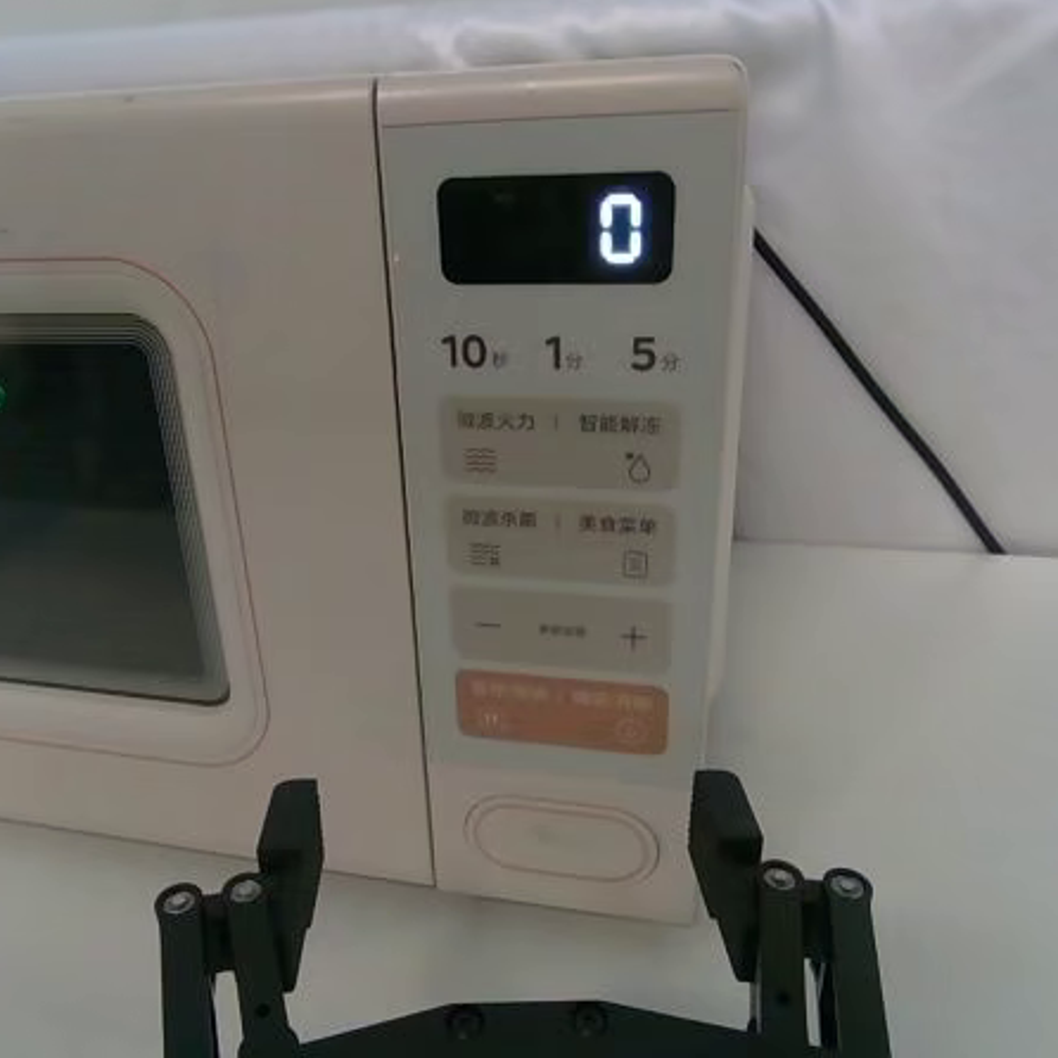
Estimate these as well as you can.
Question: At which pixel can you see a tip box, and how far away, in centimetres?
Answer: not in frame

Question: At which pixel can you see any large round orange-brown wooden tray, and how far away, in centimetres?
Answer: large round orange-brown wooden tray not found

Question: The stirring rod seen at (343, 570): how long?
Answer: not visible

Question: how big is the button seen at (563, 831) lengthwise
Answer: 5.7 cm

